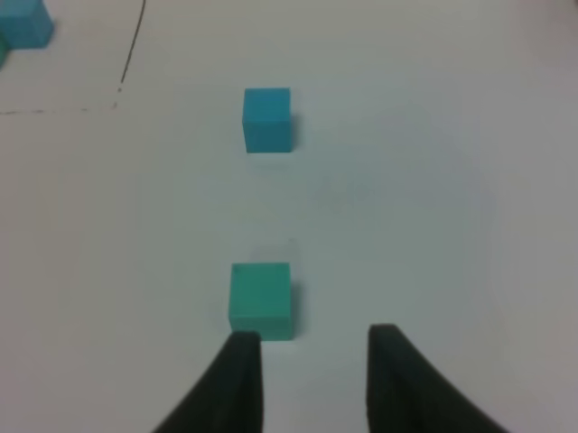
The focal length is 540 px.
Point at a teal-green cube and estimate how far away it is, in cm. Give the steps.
Pixel: (260, 300)
Edges: (261, 262), (261, 339)
Span in pixels = 339 - 262 = 77 px
Physical span ≈ 5.2 cm
Depth = focal length × physical span / span in pixels = 540 × 5.2 / 77 = 36.5 cm
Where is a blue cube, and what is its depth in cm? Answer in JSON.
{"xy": [268, 120], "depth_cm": 45.2}
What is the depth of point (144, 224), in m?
0.440
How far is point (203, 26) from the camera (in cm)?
60.9
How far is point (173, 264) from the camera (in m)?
0.416
